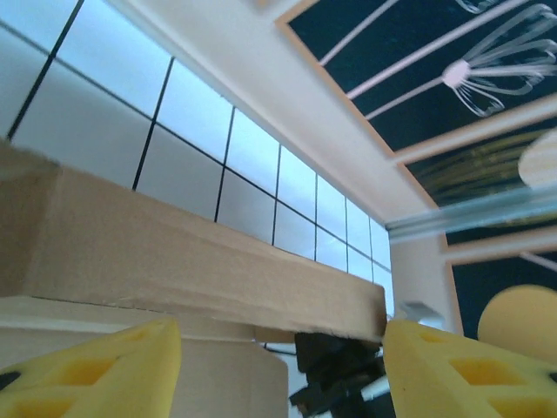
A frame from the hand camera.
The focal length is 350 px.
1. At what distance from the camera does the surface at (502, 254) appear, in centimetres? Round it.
70 cm
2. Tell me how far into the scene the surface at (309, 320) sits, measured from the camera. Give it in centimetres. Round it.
21 cm
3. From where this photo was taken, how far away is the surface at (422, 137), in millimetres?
564 mm
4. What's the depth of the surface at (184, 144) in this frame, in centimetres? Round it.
38 cm
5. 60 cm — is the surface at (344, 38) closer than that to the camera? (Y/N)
Y
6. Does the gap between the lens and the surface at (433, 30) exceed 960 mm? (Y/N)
N
